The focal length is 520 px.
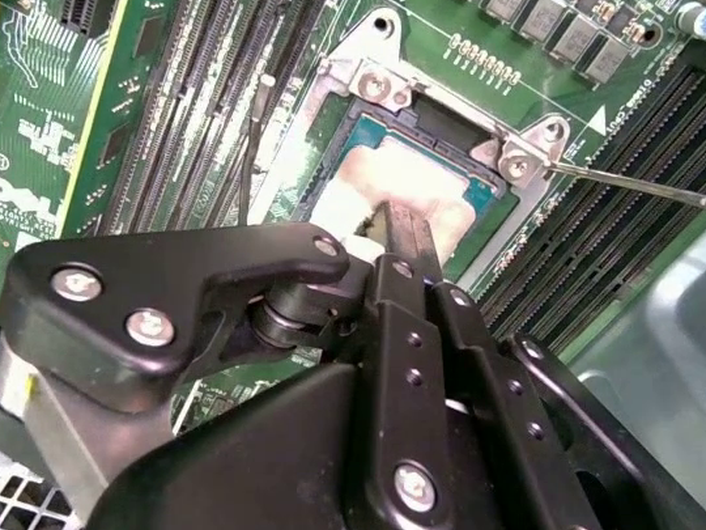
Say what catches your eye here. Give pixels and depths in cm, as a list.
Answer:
- thin retention lever [662, 189]: 11.0 cm
- metal-framed socket [373, 84]: 13.8 cm
- cpu [417, 179]: 14.8 cm

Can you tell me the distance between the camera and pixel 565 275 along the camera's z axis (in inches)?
6.72

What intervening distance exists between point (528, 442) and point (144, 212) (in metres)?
0.130

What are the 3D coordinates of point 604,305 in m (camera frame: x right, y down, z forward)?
(0.087, 0.014, 0.176)

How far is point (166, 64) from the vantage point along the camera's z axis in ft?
0.455

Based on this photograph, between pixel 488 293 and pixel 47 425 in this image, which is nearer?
pixel 47 425

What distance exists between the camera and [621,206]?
15.7cm

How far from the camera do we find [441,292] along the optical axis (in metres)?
0.126

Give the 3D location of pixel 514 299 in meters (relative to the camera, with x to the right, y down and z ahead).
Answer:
(0.055, 0.012, 0.177)

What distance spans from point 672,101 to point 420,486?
0.426 feet

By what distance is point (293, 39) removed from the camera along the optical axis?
136 millimetres

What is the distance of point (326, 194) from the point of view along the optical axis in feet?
0.496

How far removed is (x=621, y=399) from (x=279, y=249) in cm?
12.9

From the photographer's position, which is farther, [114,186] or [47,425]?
[114,186]

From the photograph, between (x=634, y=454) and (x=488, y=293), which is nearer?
(x=634, y=454)

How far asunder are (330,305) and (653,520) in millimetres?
72

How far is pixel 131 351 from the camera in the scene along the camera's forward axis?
0.223ft

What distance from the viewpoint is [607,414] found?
111mm
